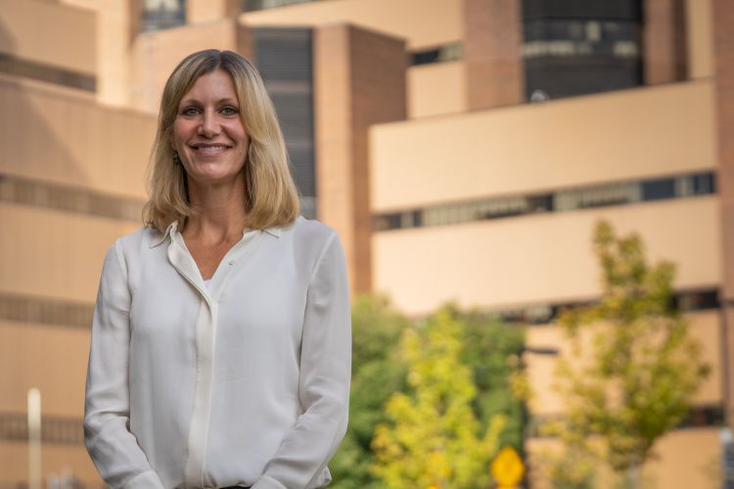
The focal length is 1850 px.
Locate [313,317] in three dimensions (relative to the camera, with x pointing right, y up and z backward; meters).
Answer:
(-0.12, -0.16, -4.00)

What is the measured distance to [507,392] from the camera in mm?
63000

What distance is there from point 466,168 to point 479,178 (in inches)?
34.6

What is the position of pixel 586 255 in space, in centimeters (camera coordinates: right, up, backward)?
(896, -46, -7544)

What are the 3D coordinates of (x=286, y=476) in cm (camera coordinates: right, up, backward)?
(-17, -48, -385)

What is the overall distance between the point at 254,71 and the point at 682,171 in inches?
2758

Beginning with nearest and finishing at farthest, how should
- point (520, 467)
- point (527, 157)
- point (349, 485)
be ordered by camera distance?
1. point (520, 467)
2. point (349, 485)
3. point (527, 157)

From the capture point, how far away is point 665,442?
7200 centimetres

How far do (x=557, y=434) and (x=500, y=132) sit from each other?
27.9m

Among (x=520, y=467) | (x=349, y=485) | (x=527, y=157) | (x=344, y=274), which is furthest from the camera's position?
(x=527, y=157)

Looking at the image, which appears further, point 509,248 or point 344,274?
point 509,248

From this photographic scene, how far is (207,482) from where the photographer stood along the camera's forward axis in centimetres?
389

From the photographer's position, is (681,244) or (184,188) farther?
(681,244)

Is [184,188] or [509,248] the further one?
[509,248]

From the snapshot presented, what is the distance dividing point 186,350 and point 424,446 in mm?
49145

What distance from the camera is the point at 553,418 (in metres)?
75.6

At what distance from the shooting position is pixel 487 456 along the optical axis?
52.3 metres

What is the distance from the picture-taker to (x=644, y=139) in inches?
2923

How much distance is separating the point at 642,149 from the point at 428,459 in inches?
1027

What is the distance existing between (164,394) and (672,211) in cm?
7028

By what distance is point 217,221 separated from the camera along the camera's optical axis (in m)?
4.14

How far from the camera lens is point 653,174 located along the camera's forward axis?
242 feet

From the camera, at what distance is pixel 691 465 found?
71.0 m
